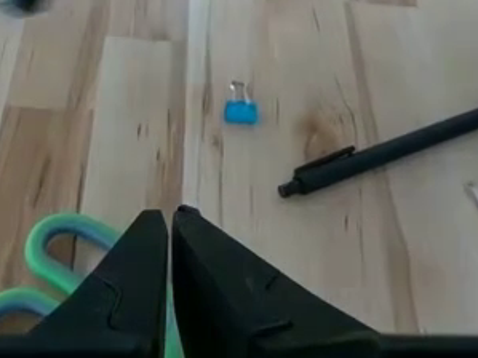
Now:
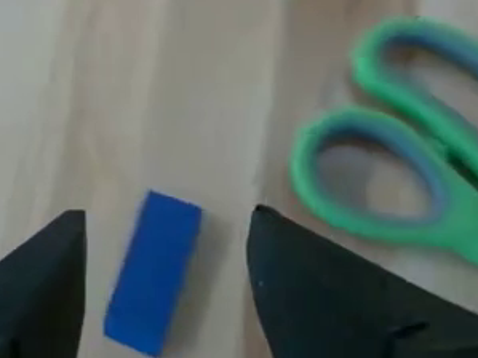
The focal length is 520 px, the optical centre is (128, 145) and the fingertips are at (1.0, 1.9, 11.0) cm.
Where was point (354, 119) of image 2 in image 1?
[19, 299]
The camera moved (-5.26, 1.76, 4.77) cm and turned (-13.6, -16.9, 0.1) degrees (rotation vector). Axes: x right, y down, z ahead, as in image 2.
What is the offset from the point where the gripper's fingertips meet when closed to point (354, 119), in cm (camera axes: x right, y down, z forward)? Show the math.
Same point in image 1: (19, 299)
Lens distortion: small
Without the rotation = (19, 299) rotated by (13.6, 16.9, -0.1) degrees = (176, 169)
Shift in x = 176 - 354 = -178 px
Pixels from centre = 176 - 128 = 48 px
Depth = (focal length * move right - pixels from centre * move ahead) / shift = (520 * (-5.26) - 48 * 4.77) / (-178) = (-2735.2 - 228.96) / (-178) = -2964.16 / (-178) = 16.7 cm
Right of the camera = (x - centre x) * depth / focal length = (354 - 128) * 16.7 / 520 = 7.3 cm
Down from the camera = (y - centre y) * depth / focal length = (119 - 145) * 16.7 / 520 = -0.8 cm
From the fingertips = (right, down, depth) - fingertips = (7.3, -0.8, 16.7) - (1.0, 1.9, 11.0) = (6.3, -2.7, 5.7) cm
Between the fingers? no
